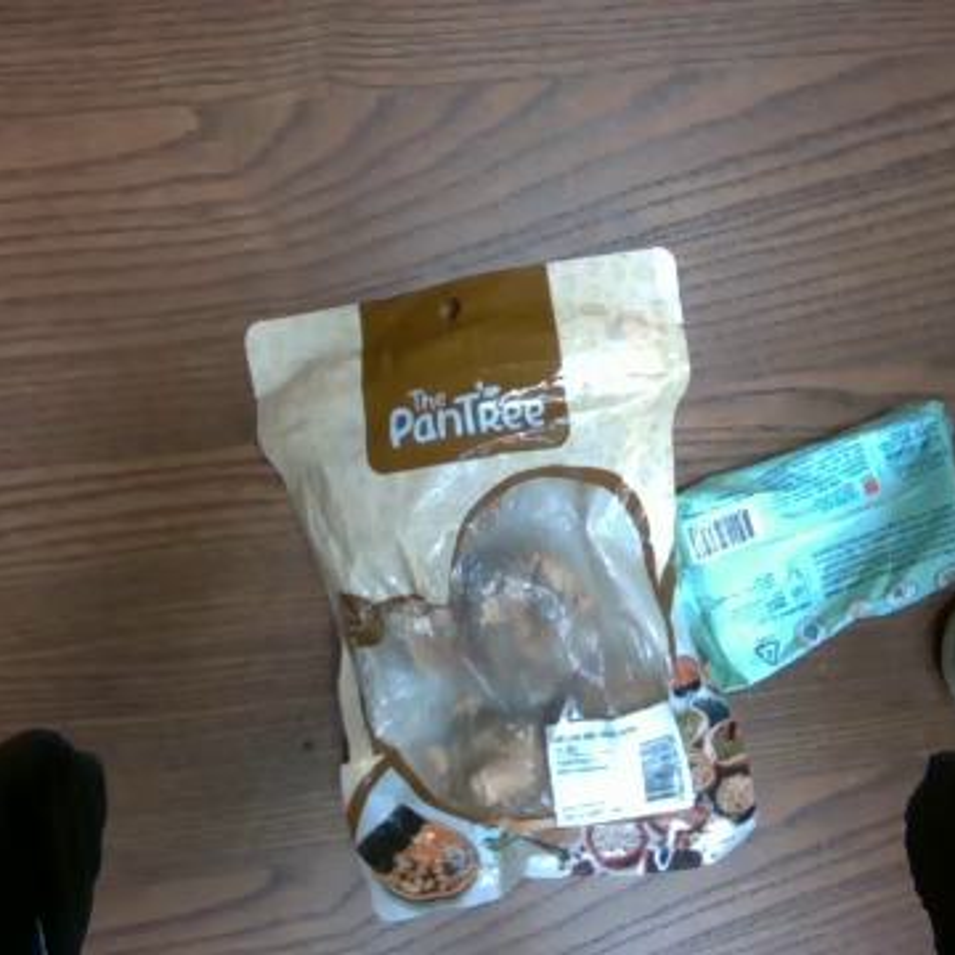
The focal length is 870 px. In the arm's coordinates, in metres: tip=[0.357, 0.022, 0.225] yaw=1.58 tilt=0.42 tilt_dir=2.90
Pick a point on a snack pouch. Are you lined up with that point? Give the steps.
Snack pouch: pixel (465, 401)
Going straight down, the gripper lands at: (433, 549)
Error right in the picture ≈ 0.010 m
Error up in the picture ≈ 0.050 m
Picture right, in the arm's axes = (cos(yaw), sin(yaw)) = (cos(1.58), sin(1.58)) = (-0.009, 1.000)
Picture up, in the arm's axes = (-sin(yaw), cos(yaw)) = (-1.000, -0.009)
Move = error right × picture right + error up × picture up = 0.010 × (-0.009, 1.000) + 0.050 × (-1.000, -0.009) = (-0.050, 0.010) m
Target = tip + move = (0.357, 0.022) + (-0.050, 0.010) = (0.307, 0.032) m
Length of the move = √((-0.050)² + 0.010²) = 0.051 m
Lined up (within 0.02 m)? 0.051 ≥ 0.02, so no
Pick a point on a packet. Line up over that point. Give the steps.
Packet: pixel (826, 534)
Going straight down, the gripper lands at: (433, 549)
Error right in the picture ≈ 0.147 m
Error up in the picture ≈ 0.004 m
Picture right, in the arm's axes = (cos(yaw), sin(yaw)) = (cos(1.58), sin(1.58)) = (-0.009, 1.000)
Picture up, in the arm's axes = (-sin(yaw), cos(yaw)) = (-1.000, -0.009)
Move = error right × picture right + error up × picture up = 0.147 × (-0.009, 1.000) + 0.004 × (-1.000, -0.009) = (-0.005, 0.147) m
Target = tip + move = (0.357, 0.022) + (-0.005, 0.147) = (0.352, 0.169) m
Length of the move = √((-0.005)² + 0.147²) = 0.147 m
Lined up before moving (within 0.02 m)? 0.147 ≥ 0.02, so no
